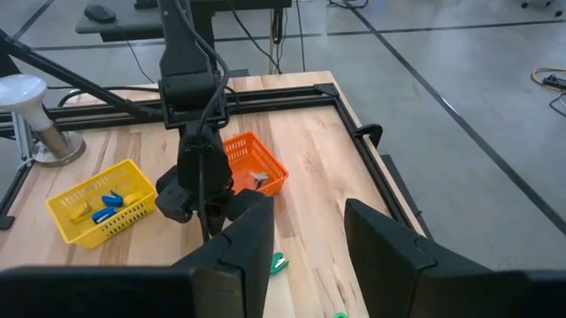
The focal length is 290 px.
Determine whether the surface at (254, 25) or the surface at (401, 153) is closer to the camera.
The surface at (401, 153)

am i right that the surface at (135, 191) is further from camera than the surface at (549, 182)
No

Find the depth of the surface at (252, 70).
2.5 m

Depth to the surface at (59, 49), please.
2.6 m

Report the depth value at the surface at (68, 34).
2.9 m

Estimate the true distance between the surface at (401, 153) and the surface at (252, 70).
1.4 m

